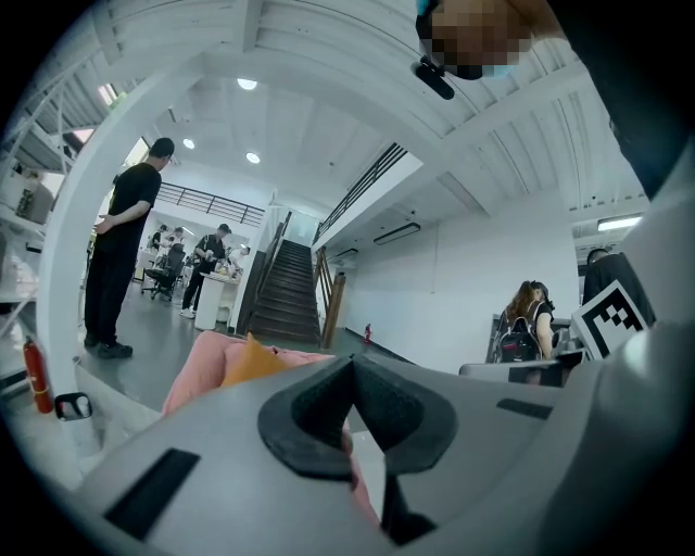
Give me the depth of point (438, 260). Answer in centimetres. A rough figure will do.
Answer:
252 centimetres
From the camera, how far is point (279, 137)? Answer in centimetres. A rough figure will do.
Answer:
382 centimetres
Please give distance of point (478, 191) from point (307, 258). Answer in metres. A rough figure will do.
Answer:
4.86 metres
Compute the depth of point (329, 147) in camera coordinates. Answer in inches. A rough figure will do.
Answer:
161 inches
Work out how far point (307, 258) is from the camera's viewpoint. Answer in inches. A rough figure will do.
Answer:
213 inches
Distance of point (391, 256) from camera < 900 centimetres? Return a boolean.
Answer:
true
